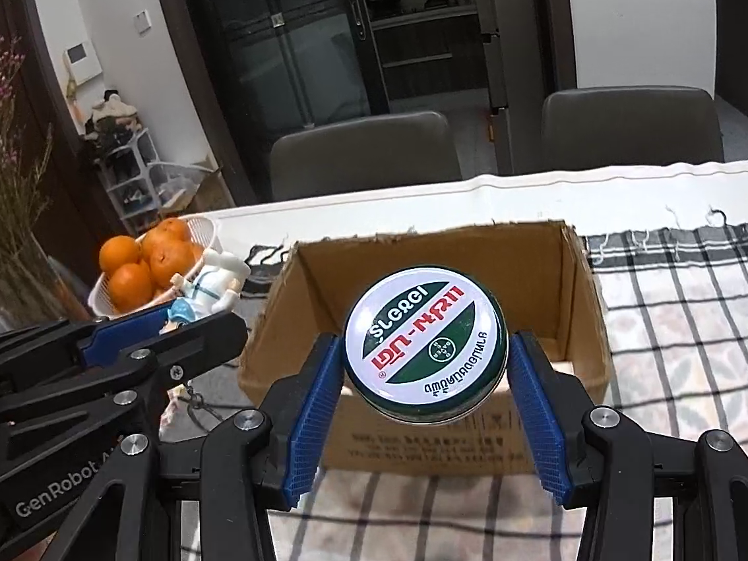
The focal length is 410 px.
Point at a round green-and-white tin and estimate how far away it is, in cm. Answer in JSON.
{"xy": [426, 339], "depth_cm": 10.9}
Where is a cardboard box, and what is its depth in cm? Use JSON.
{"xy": [533, 265], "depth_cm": 32.9}
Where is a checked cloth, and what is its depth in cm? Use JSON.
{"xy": [731, 327], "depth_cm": 33.6}
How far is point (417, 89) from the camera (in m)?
3.334
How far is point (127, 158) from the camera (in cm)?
146.9
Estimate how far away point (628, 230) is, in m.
0.496
